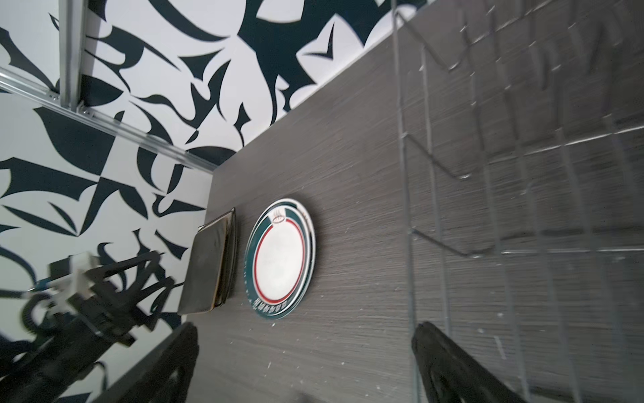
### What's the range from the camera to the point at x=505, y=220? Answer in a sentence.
I'd estimate 0.215 m.

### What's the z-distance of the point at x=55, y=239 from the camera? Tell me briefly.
Depth: 0.552 m.

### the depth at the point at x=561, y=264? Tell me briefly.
Looks like 0.183 m.

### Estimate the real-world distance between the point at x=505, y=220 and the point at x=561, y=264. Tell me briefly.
Around 0.048 m.

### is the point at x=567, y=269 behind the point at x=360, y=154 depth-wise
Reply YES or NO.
NO

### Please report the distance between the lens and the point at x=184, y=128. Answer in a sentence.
The depth is 0.699 m.

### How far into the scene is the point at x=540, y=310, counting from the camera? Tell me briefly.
Maybe 0.184 m.

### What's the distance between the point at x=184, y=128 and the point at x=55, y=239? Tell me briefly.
About 0.411 m, straight-line.

